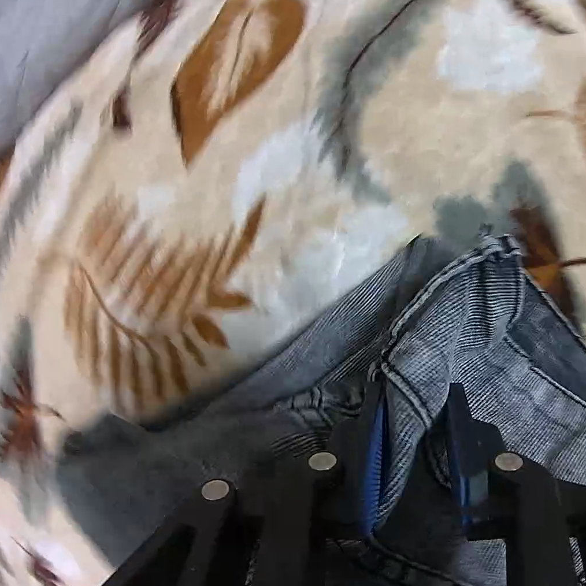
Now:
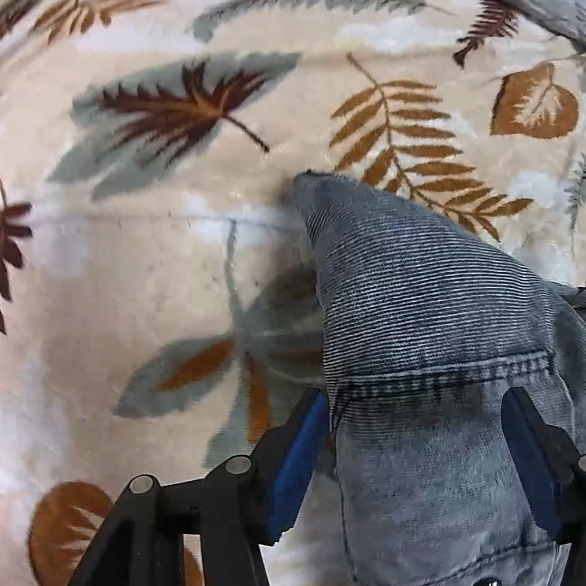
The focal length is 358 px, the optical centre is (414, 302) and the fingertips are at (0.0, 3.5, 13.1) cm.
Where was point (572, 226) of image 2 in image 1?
[345, 166]
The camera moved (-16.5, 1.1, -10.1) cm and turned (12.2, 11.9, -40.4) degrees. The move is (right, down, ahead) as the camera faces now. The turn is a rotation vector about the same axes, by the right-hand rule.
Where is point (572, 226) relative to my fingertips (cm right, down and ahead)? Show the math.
In image 1: (345, 166)
Lens distortion: large, but it mostly cancels out here
Without the rotation = (345, 166) rotated by (-12.2, -11.9, 40.4) degrees = (356, 203)
Disparity in x = 356 − 572 = -216 px
Pixels from centre = 356 − 414 = -58 px
Depth = (focal length × move right − pixels from centre × move ahead) ÷ disparity = (358 × (-16.5) − (-58) × (-10.1)) ÷ (-216) = (-5907 − 585.8) ÷ (-216) = -6492.8 ÷ (-216) = 30.1 cm
Right of the camera ≈ 14.5 cm
Down from the camera ≈ -7.0 cm
From the fingertips = (right, down, depth) − fingertips = (14.5, -7.0, 30.1) − (0.0, 3.5, 13.1) = (14.5, -10.5, 17.0) cm
Between the fingers? no
